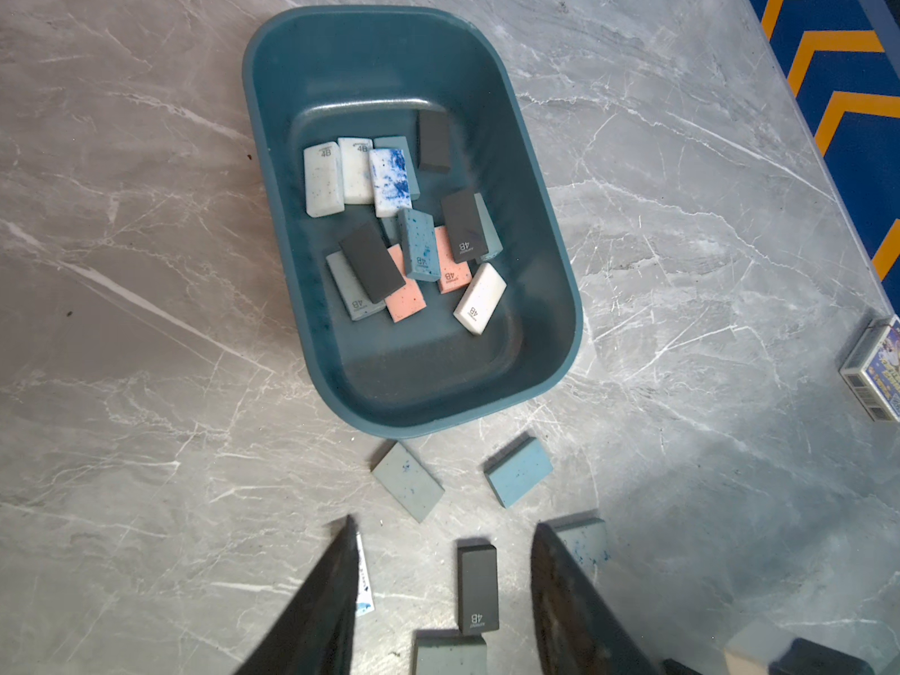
**Question:** Homework: in the wrist camera image, how far above or below the gripper axis is the white sleeved eraser at [353, 146], in inches? Roughly is fine. Spell it out.
**Answer:** Up three inches

**Question:** Robot, how far are your fingertips from the pale blue speckled block at [525, 467], in inches? Roughly is fine. Spell it out.
**Answer:** Seven inches

**Question:** how much to move the arm left or right and up or down so it lines up with the dark grey eraser at [364, 249]
Give it in inches. Roughly is fine. Spell it out.
**Answer:** Left two inches, up one inch

